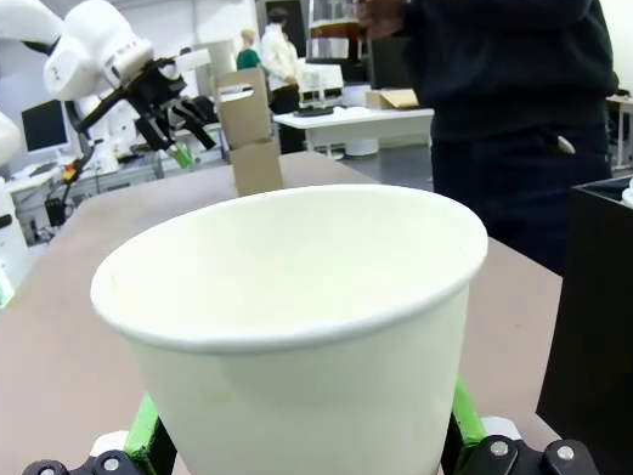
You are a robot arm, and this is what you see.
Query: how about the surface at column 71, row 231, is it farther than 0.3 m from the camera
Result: Yes
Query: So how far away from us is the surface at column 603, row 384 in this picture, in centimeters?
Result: 18.0 cm
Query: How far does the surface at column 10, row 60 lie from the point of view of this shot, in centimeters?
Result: 512.5 cm
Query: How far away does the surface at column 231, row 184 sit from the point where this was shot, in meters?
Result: 0.912 m
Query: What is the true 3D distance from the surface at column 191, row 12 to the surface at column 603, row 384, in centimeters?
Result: 691.9 cm
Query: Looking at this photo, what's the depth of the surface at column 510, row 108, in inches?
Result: 19.6 in
